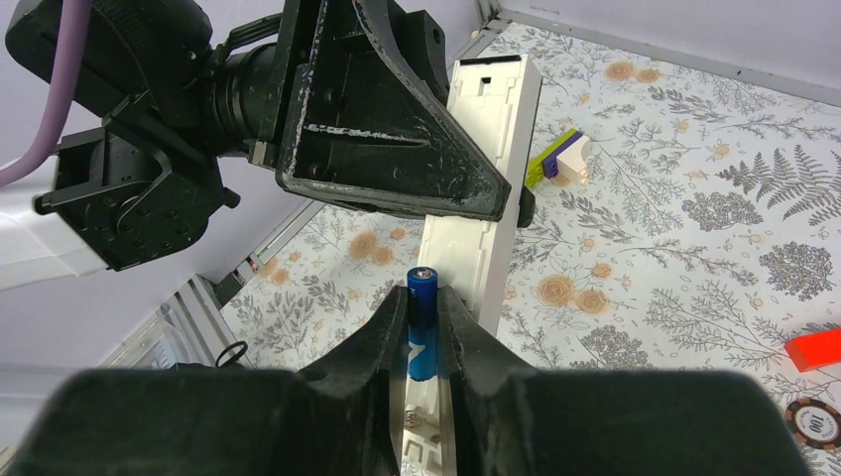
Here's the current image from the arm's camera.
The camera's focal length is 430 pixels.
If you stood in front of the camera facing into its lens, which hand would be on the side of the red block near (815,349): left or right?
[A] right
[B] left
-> B
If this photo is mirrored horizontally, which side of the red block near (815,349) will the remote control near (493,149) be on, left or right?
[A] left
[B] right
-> B
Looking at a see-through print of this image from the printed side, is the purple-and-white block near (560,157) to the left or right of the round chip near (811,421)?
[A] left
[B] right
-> A
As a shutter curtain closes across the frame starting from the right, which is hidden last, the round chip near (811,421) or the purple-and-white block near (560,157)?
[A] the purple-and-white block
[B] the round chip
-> A
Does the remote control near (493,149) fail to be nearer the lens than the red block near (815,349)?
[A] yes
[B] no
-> B
